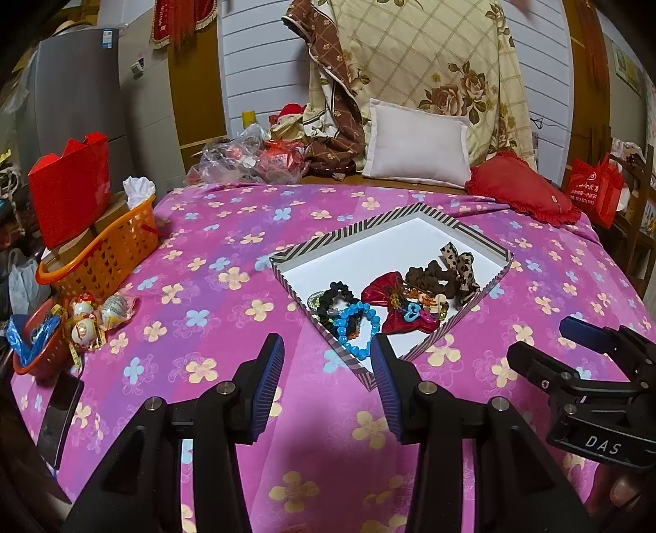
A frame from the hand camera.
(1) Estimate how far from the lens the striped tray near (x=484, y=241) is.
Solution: 380 mm
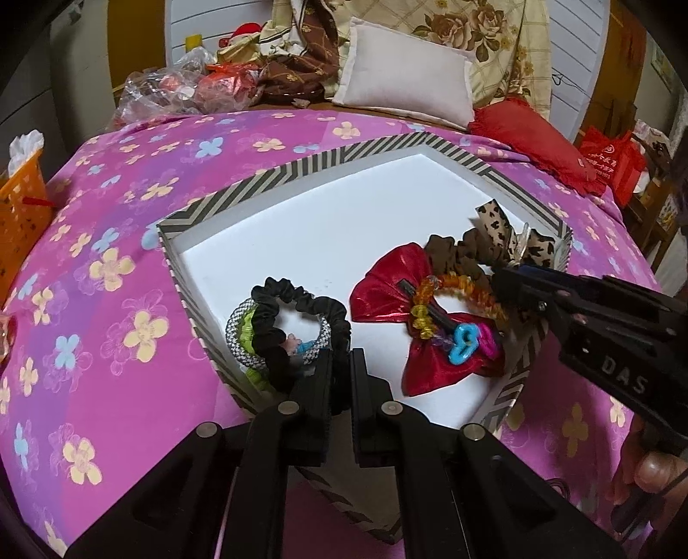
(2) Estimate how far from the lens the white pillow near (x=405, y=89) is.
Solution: 540 mm
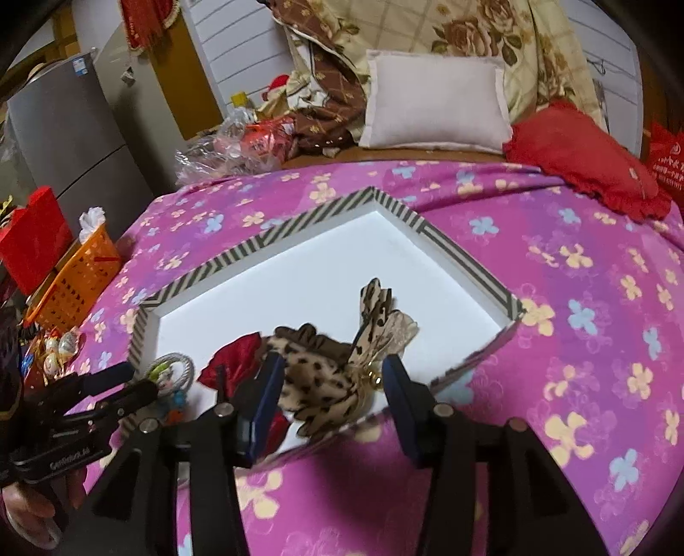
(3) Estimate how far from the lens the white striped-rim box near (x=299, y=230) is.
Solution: 297 mm
